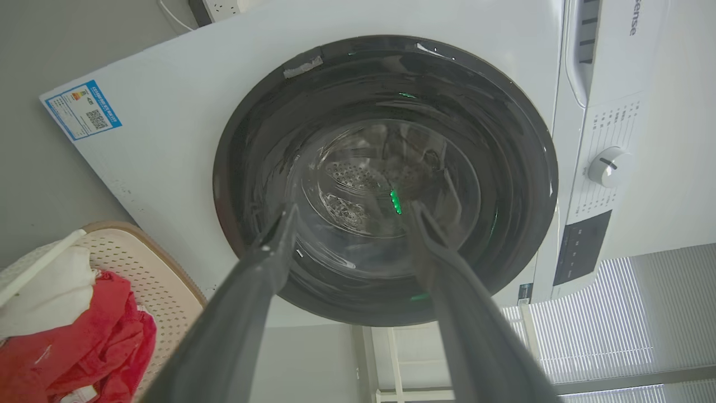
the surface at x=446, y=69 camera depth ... 31 cm
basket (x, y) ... x=151, y=273
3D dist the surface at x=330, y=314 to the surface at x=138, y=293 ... 35 cm
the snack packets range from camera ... Not visible
